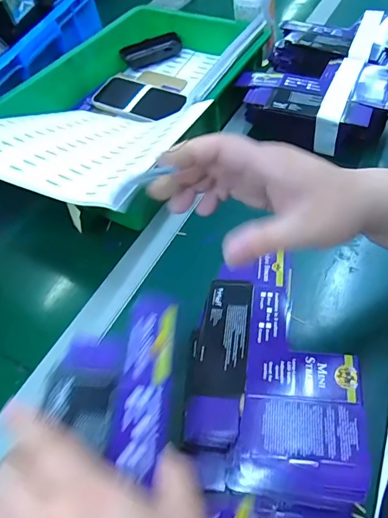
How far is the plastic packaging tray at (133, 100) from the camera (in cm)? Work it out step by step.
Opposite edges: (98, 90), (180, 110)
Actual span ≈ 13.5 cm
Span in pixels = sqrt((180 - 98)^2 + (110 - 90)^2) = 84 px
Focal length ≈ 390 px
Depth = focal length * actual span / span in pixels = 390 * 13.5 / 84 = 62.7 cm
